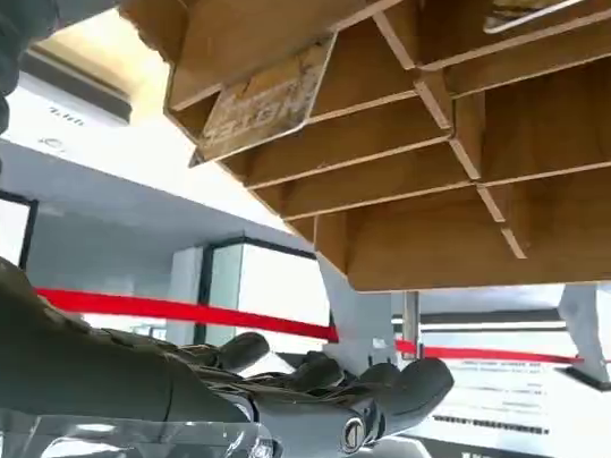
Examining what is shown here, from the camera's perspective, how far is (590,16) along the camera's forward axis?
120 millimetres

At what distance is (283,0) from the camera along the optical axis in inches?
6.58

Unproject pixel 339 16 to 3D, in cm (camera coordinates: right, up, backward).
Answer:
(1.0, 6.2, -14.4)

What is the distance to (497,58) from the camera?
15.3 centimetres

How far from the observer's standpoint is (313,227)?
25.6 cm

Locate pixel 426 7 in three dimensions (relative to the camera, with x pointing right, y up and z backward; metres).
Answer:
(0.039, 0.070, -0.155)

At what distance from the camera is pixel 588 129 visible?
15.7cm

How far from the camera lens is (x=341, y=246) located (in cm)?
26.9

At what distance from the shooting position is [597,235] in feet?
0.639

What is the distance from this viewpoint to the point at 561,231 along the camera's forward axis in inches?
8.06

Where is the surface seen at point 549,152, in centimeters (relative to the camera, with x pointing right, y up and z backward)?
(8.3, 2.6, -16.4)

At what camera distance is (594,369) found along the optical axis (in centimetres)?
292.6
